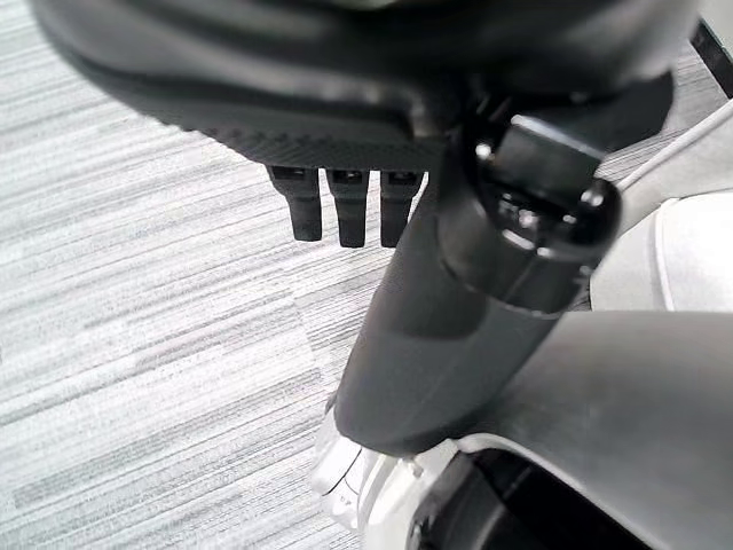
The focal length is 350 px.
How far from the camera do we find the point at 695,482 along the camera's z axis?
72mm

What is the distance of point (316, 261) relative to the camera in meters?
0.64

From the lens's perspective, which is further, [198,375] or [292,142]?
[198,375]

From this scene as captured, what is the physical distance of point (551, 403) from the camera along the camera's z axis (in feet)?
0.33

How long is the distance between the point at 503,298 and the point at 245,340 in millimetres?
605

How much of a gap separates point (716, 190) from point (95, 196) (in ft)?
3.04

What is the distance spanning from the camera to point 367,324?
9.5 cm

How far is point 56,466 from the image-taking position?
537 millimetres

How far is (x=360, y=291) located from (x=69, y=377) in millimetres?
496

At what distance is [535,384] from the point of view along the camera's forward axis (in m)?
0.11

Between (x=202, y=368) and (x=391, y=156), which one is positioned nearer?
(x=391, y=156)

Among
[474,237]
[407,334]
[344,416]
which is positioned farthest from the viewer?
[344,416]

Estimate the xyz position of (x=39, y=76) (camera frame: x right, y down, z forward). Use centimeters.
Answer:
(-67.5, -41.7, 66.5)

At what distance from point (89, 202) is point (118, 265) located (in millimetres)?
134

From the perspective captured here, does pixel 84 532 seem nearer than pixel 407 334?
No

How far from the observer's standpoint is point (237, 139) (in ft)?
0.21

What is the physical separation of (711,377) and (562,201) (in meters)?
0.07

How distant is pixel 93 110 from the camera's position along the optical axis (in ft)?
2.17

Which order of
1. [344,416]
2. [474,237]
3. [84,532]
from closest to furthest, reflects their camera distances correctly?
[474,237], [344,416], [84,532]

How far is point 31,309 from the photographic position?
57.6cm

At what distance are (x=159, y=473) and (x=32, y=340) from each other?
0.30 metres

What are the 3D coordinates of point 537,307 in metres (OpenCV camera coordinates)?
(0.029, 0.004, 0.066)

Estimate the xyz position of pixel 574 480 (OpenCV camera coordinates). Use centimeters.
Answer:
(4.5, 4.5, 8.1)
